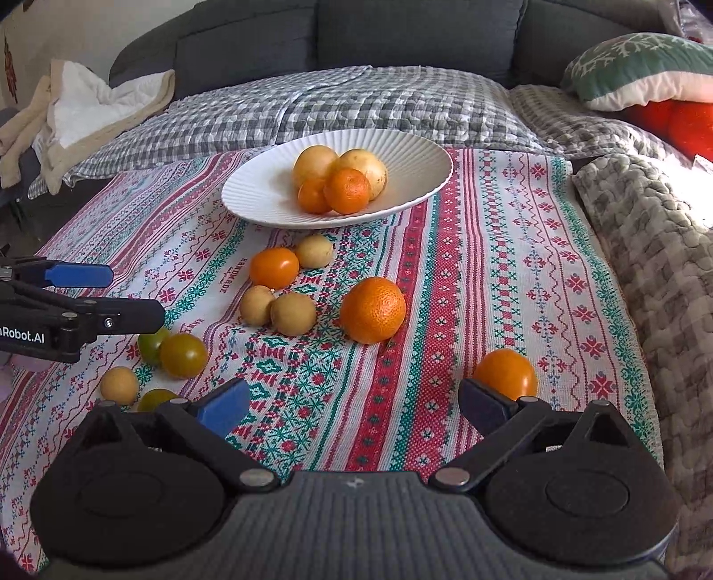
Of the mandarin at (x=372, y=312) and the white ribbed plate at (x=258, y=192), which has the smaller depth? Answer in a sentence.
Weighing the mandarin at (x=372, y=312) against the white ribbed plate at (x=258, y=192) for camera distance, the nearer is the mandarin.
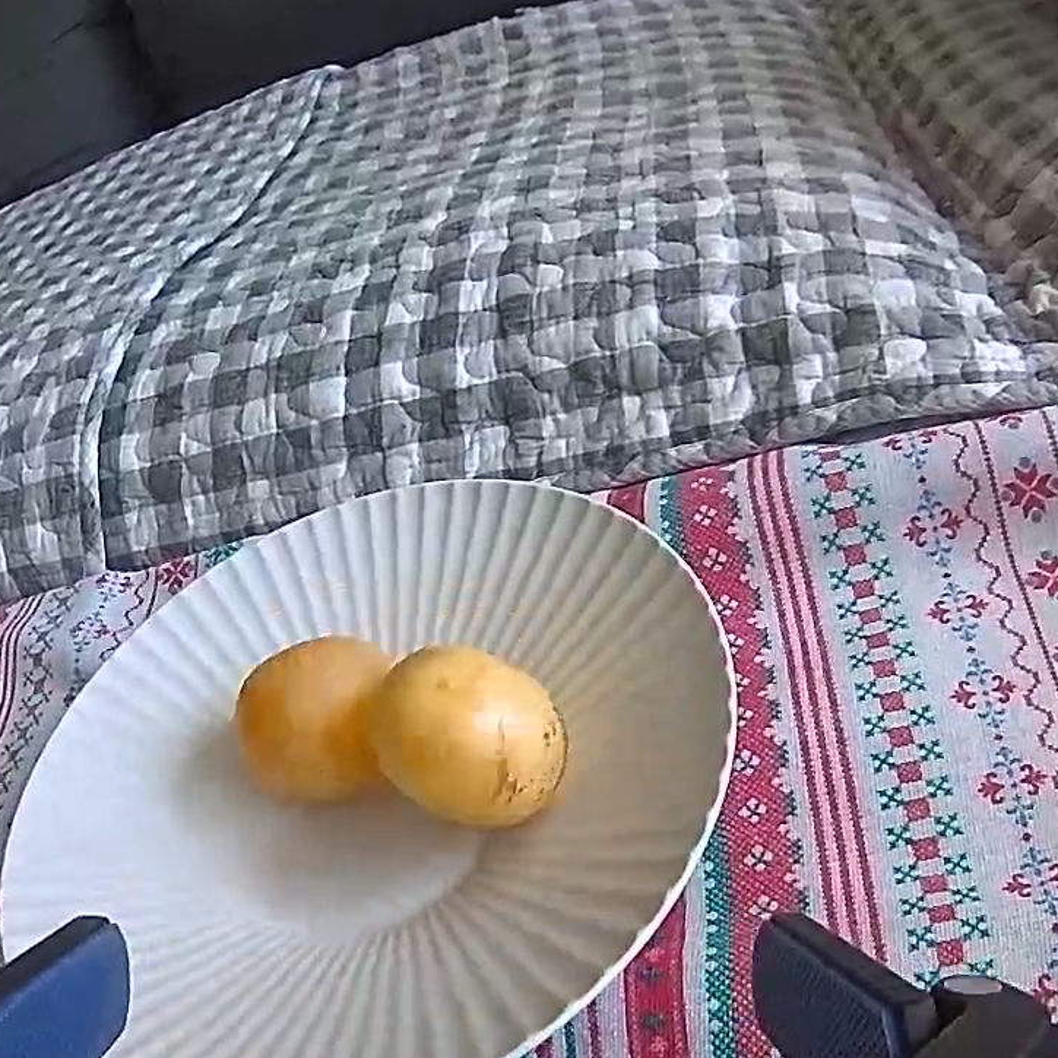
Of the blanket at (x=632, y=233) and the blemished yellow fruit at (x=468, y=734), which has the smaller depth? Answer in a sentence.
Weighing the blanket at (x=632, y=233) against the blemished yellow fruit at (x=468, y=734) for camera distance, the nearer is the blemished yellow fruit.
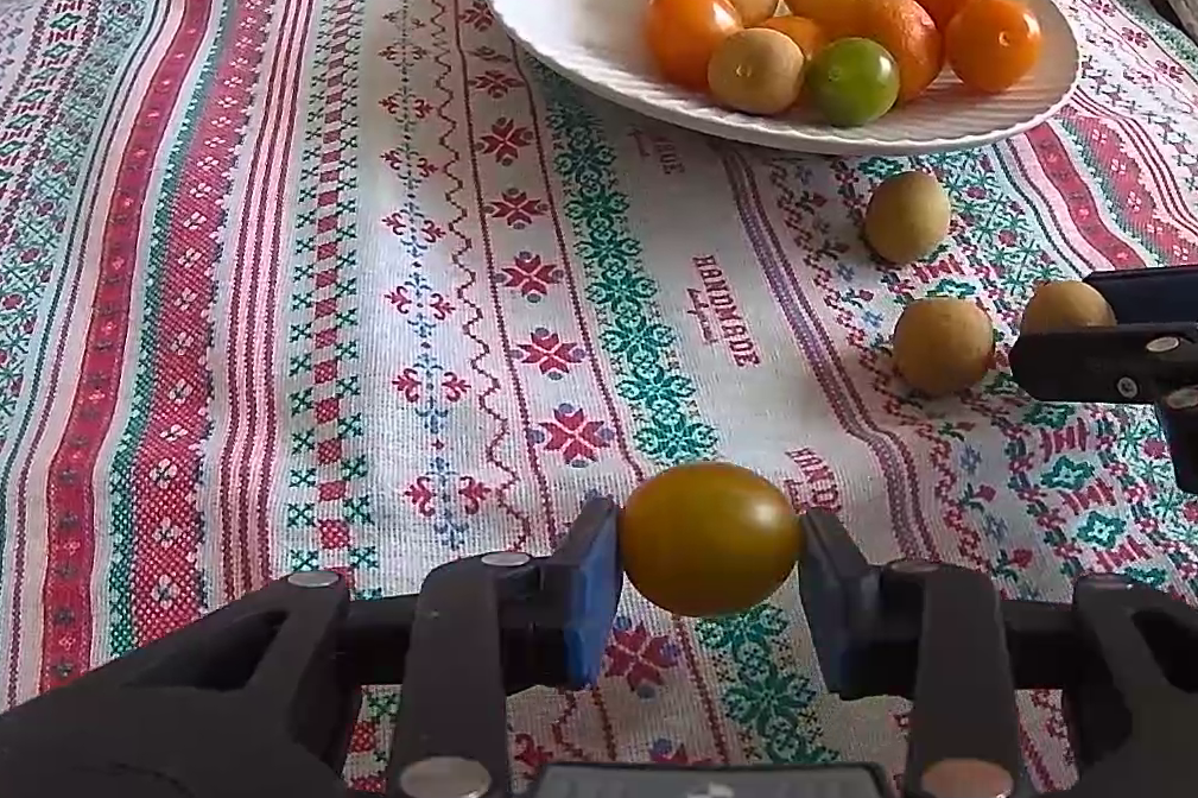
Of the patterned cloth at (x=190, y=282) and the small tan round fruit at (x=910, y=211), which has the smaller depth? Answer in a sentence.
Weighing the patterned cloth at (x=190, y=282) against the small tan round fruit at (x=910, y=211) for camera distance, the nearer is the patterned cloth.
